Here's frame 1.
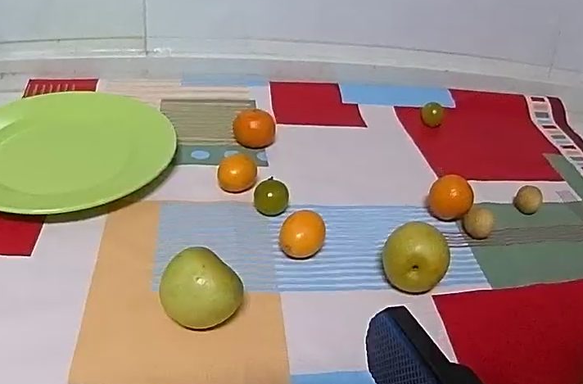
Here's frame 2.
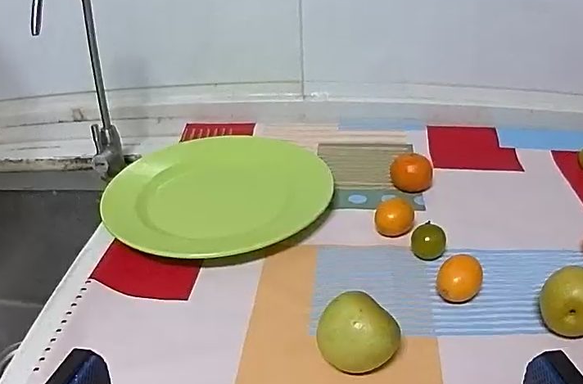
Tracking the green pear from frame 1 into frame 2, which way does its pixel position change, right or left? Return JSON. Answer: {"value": "right"}
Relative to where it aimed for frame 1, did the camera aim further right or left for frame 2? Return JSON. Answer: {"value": "left"}
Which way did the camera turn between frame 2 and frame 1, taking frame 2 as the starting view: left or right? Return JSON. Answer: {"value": "right"}
